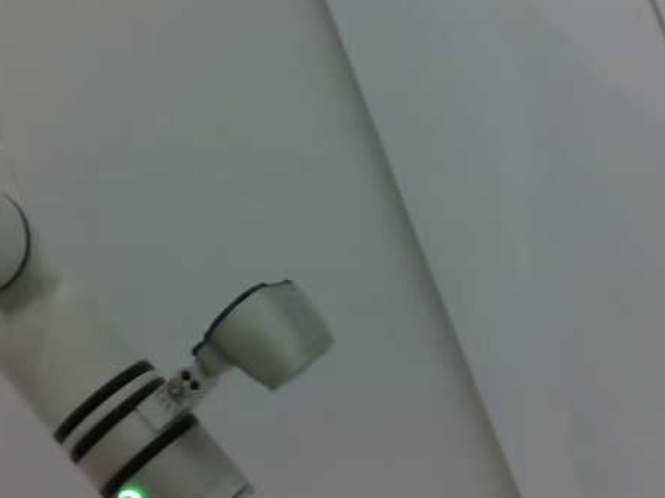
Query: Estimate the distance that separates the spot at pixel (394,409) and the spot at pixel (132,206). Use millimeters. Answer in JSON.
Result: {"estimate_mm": 365}
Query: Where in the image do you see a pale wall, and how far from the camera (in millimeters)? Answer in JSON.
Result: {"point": [526, 156], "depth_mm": 794}
